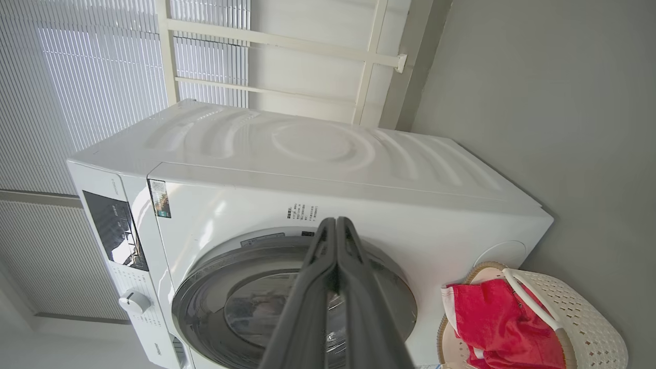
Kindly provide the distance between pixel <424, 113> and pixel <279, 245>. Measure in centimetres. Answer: 89.0 cm
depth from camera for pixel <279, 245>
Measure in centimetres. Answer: 39.5 cm
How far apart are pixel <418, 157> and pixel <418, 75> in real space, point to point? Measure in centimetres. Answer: 68.5 cm
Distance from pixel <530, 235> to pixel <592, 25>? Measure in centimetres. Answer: 39.1 cm
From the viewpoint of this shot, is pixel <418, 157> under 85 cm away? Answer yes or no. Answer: yes
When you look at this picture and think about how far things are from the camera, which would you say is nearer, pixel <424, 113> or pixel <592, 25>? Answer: pixel <592, 25>
